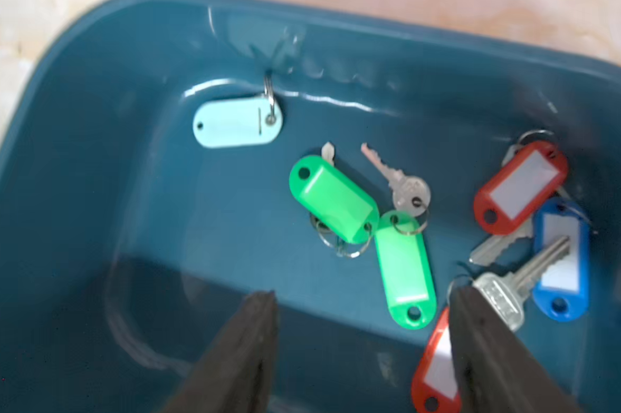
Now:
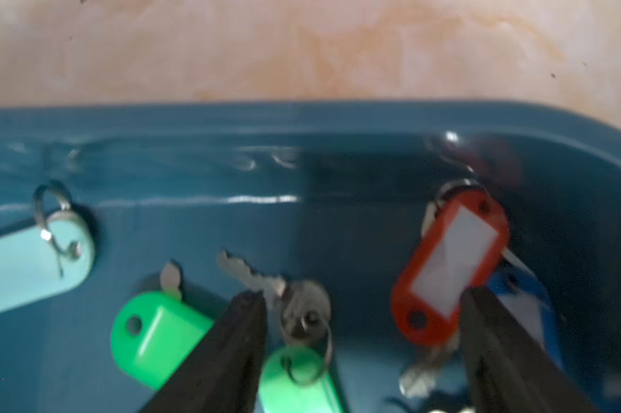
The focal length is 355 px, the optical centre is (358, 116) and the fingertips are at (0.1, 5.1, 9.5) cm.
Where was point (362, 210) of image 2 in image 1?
[463, 139]
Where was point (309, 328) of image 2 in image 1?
[413, 207]
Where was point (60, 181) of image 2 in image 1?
[269, 70]
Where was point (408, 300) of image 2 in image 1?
[486, 202]
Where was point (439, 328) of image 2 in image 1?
[505, 225]
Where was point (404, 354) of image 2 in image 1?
[476, 236]
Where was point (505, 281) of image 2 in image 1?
[556, 206]
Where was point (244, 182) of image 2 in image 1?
[387, 100]
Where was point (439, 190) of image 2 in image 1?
[521, 136]
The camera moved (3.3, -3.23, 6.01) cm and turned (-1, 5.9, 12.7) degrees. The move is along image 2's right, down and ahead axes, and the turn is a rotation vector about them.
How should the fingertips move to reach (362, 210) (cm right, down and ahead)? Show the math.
Same point in image 1: (463, 139)
Lens distortion: small
Without the rotation = (463, 139) rotated by (1, -5.9, -12.7) degrees = (426, 113)
Shift in y = 113 - 210 = -97 px
Pixels from centre = 113 - 116 = -3 px
Depth = (focal length × move down - pixels from centre × move ahead) / shift = (355 × (-3.23) - (-3) × 6.01) / (-97) = (-1146.65 - (-18.03)) / (-97) = -1128.62 / (-97) = 11.6 cm
Right of the camera ≈ 0.1 cm
Down from the camera ≈ 2.9 cm
Offset = (right, down, depth) - fingertips = (0.1, 2.9, 11.6) - (0.1, 5.1, 9.5) = (0.0, -2.2, 2.1) cm
Is that point where the fingertips would close? no
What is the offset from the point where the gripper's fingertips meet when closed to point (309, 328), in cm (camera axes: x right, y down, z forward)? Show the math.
Same point in image 1: (413, 207)
Lens distortion: small
Without the rotation = (413, 207) rotated by (1, -5.9, -12.7) degrees = (394, 189)
Shift in y = 189 - 328 = -139 px
Pixels from centre = 189 - 116 = 73 px
Depth = (focal length × move down - pixels from centre × move ahead) / shift = (355 × (-3.23) - 73 × 6.01) / (-139) = (-1146.65 - 438.73) / (-139) = -1585.38 / (-139) = 11.4 cm
Right of the camera ≈ -1.6 cm
Down from the camera ≈ 6.4 cm
Offset = (right, down, depth) - fingertips = (-1.6, 6.4, 11.4) - (0.1, 5.1, 9.5) = (-1.7, 1.3, 1.9) cm
Is that point where the fingertips would close? no
